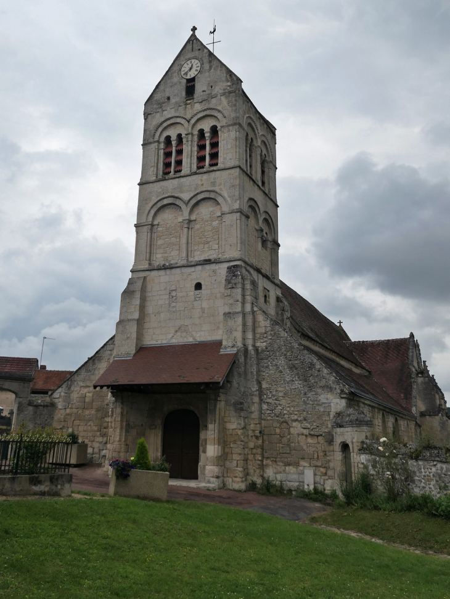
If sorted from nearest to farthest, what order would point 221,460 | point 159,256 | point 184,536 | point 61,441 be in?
point 184,536
point 61,441
point 221,460
point 159,256

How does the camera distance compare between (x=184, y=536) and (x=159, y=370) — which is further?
(x=159, y=370)

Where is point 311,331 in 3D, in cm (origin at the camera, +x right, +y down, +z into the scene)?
(423, 158, 2411)

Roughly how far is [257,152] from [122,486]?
16.9 metres

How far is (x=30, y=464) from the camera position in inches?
397

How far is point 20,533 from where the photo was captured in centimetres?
723

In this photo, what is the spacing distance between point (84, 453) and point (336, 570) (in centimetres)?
1286

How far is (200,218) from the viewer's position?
20859mm

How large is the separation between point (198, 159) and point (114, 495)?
1501 centimetres

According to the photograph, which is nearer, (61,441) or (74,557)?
(74,557)

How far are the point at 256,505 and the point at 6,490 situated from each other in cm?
745

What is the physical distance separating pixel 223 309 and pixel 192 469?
5945 millimetres

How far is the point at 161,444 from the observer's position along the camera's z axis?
18141 mm

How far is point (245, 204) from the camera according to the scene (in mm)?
20938

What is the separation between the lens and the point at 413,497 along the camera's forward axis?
12750 millimetres

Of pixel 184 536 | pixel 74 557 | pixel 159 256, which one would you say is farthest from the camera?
pixel 159 256

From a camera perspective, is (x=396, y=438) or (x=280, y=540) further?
(x=396, y=438)

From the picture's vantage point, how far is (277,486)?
16.5 m

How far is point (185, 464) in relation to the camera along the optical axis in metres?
17.7

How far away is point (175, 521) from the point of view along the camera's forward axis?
973 centimetres

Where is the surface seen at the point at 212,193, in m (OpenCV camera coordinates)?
(-0.51, -4.48, 20.78)

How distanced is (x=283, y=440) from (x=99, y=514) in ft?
30.7

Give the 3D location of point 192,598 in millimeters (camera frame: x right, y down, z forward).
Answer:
(-432, 3918, 6465)
